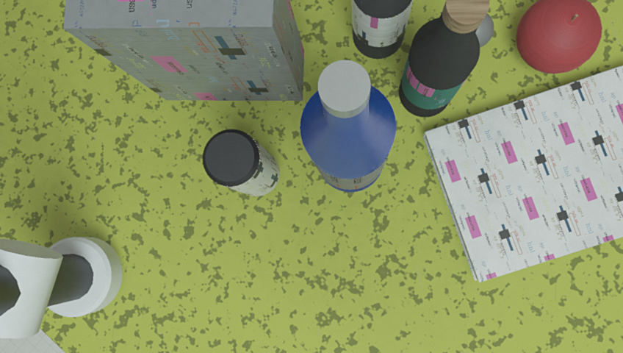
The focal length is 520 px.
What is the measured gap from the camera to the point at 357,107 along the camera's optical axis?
29.3 cm

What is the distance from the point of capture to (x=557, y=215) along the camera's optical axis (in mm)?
546

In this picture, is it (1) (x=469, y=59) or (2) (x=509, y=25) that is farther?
(2) (x=509, y=25)

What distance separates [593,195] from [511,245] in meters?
0.100

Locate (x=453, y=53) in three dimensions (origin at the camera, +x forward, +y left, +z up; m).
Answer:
(0.418, -0.115, 0.099)

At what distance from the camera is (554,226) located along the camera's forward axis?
1.788 feet

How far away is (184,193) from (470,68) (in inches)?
13.63

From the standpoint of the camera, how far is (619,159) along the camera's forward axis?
1.793ft

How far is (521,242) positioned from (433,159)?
0.416ft

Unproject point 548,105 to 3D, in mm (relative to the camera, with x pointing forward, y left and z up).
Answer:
(559, -255, 76)

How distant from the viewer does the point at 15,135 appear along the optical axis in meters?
0.632

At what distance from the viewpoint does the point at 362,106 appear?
29.9cm

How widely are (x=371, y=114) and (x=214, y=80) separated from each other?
22.8 centimetres

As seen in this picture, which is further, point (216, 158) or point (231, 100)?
point (231, 100)

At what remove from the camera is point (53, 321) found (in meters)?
0.603

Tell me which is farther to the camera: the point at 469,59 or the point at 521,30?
the point at 521,30

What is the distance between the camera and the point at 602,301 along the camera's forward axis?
55.4cm
